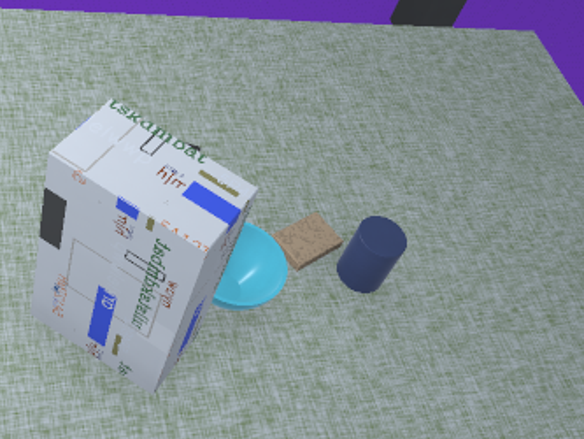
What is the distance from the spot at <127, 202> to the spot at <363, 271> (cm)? approximately 29.2 centimeters
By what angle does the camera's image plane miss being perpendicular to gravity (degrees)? approximately 43°
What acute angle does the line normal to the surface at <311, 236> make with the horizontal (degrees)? approximately 90°
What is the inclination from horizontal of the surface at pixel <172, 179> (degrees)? approximately 0°
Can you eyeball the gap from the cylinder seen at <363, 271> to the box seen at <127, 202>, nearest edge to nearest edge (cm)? approximately 15.3 centimeters
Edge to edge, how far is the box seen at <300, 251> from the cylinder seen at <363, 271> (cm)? approximately 0.9 centimeters
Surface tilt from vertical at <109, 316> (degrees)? approximately 0°
